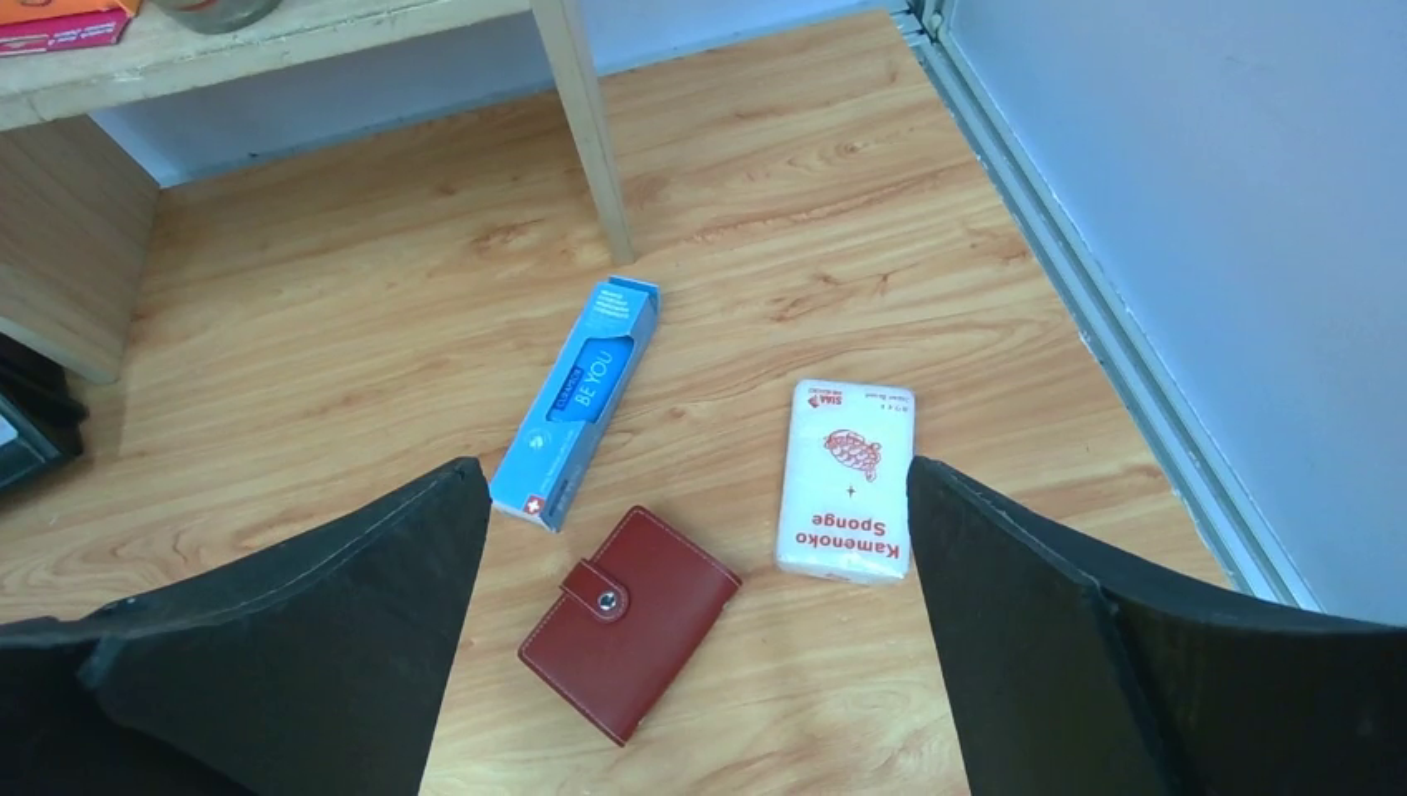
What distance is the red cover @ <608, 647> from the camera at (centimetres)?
37.0
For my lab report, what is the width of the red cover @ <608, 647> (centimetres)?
10.1
